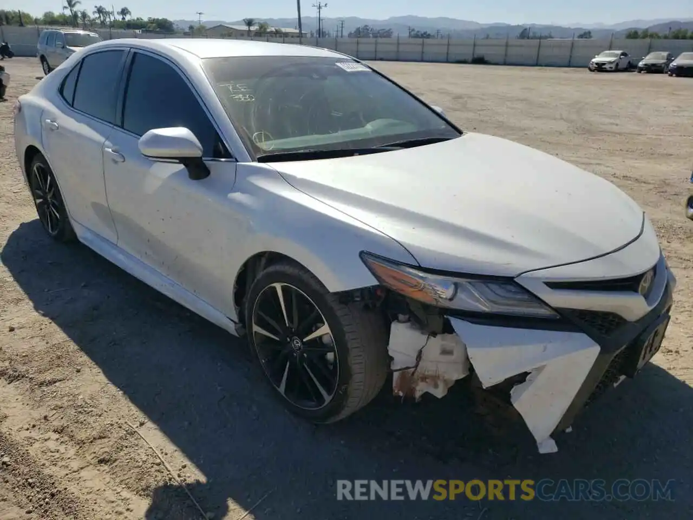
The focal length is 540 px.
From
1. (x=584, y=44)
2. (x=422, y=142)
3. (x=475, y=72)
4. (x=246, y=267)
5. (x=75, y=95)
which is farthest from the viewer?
(x=584, y=44)

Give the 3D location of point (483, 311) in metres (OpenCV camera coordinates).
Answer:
(0.51, 0.19, 2.02)

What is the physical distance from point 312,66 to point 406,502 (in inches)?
99.8

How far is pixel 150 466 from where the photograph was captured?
7.78 ft

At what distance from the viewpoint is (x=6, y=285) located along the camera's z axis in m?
3.92

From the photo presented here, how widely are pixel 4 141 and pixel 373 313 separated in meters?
8.64

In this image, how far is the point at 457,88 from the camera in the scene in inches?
749

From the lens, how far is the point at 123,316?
11.6ft

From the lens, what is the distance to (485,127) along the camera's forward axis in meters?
10.7

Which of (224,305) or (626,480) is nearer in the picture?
(626,480)

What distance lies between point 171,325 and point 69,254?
1542mm

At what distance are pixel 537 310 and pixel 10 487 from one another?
2237 millimetres

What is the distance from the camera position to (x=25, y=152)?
14.6ft

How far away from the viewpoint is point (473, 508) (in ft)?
7.21

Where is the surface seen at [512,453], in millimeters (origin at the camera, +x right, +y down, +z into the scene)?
(750, 875, 2461)

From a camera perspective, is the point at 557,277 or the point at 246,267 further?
the point at 246,267

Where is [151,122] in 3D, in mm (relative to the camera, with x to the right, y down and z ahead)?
(-1138, -803, 3174)

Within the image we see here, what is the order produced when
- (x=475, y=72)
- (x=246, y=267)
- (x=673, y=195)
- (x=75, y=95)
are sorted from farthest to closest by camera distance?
1. (x=475, y=72)
2. (x=673, y=195)
3. (x=75, y=95)
4. (x=246, y=267)

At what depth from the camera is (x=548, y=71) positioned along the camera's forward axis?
108ft

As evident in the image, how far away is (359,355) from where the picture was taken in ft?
7.41

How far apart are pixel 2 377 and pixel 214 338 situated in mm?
1122

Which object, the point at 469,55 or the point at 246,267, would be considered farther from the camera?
the point at 469,55

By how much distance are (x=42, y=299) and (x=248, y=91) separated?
6.88 ft
